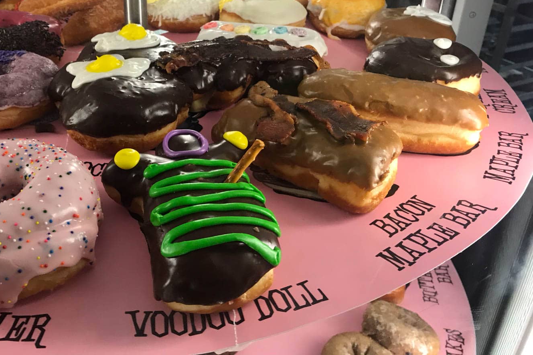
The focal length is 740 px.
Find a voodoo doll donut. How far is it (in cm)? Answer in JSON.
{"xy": [199, 220], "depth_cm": 40.1}
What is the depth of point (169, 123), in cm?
51.9
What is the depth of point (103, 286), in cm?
41.2
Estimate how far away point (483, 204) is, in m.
0.475
